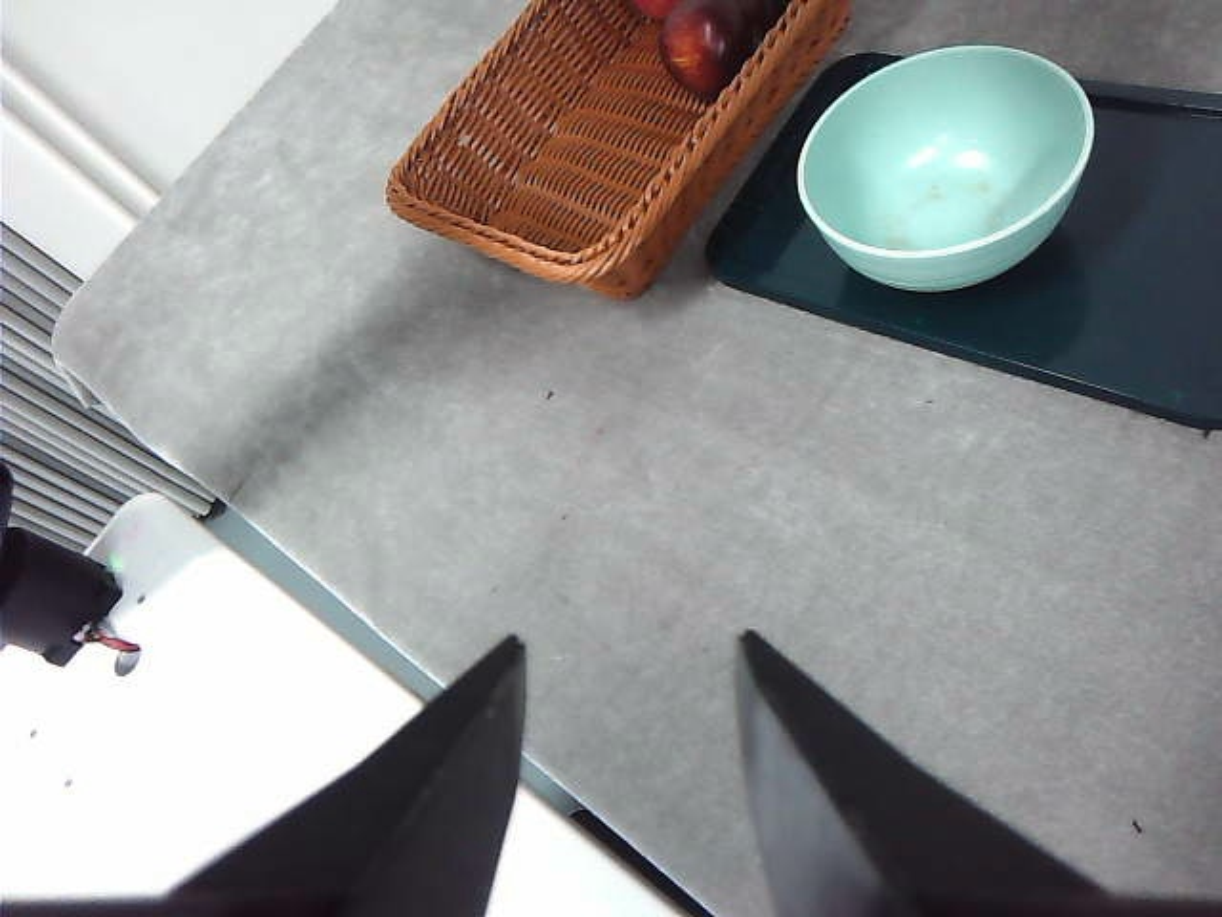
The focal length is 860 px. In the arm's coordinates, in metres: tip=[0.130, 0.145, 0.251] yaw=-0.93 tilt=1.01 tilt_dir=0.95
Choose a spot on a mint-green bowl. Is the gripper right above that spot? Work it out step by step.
Mint-green bowl: pixel (940, 170)
Spot straight below the gripper: (907, 872)
Offset right in the picture ≈ 0.068 m
Offset up in the picture ≈ 0.306 m
Picture right, in the arm's axes = (cos(yaw), sin(yaw)) = (cos(-0.93), sin(-0.93)) = (0.598, -0.802)
Picture up, in the arm's axes = (-sin(yaw), cos(yaw)) = (0.802, 0.598)
Move = offset right · picture right + offset up · picture up = 0.068 · (0.598, -0.802) + 0.306 · (0.802, 0.598) = (0.286, 0.128) m
New position = tip + move = (0.130, 0.145) + (0.286, 0.128) = (0.416, 0.273) m
Length of the move = √(0.286² + 0.128²) = 0.313 m
Lined up (within 0.02 m)? 0.313 ≥ 0.02, so no
